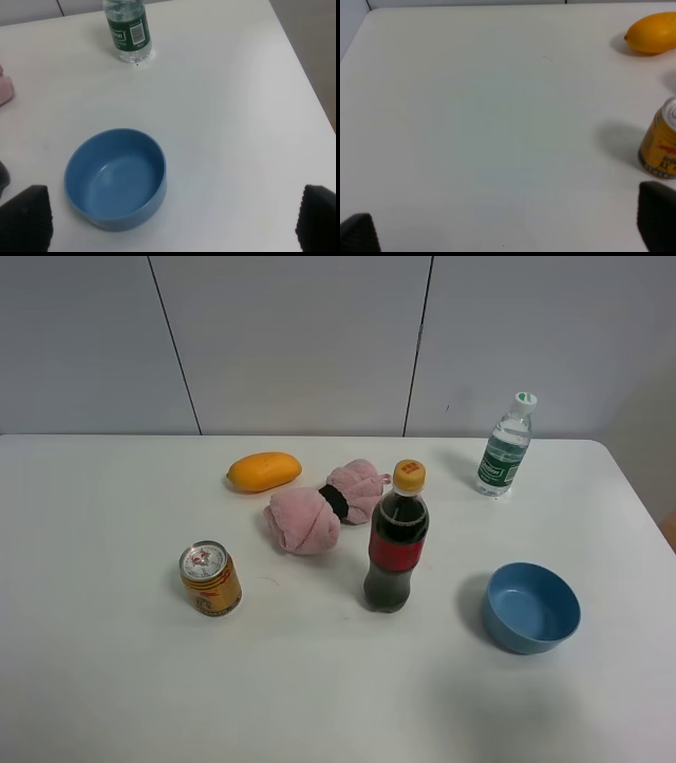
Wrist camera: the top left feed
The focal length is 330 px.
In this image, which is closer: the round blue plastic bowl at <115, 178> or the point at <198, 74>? round blue plastic bowl at <115, 178>
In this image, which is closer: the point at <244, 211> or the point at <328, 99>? point at <244, 211>
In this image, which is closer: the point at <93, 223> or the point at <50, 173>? point at <93, 223>
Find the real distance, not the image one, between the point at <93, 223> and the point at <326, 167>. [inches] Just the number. 11.0
